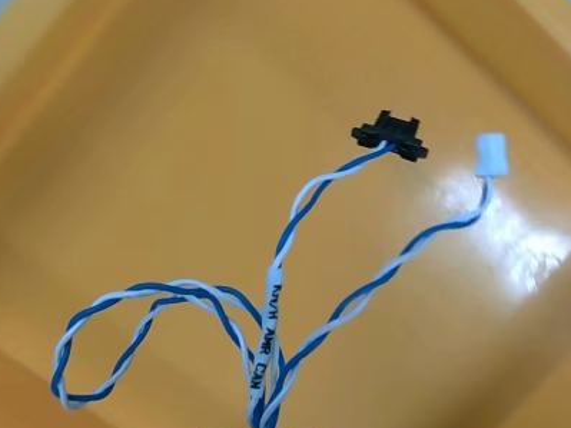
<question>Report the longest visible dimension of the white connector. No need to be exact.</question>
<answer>My estimate is 2 centimetres.</answer>
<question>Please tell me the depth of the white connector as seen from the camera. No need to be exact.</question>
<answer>Looks like 29 centimetres.</answer>
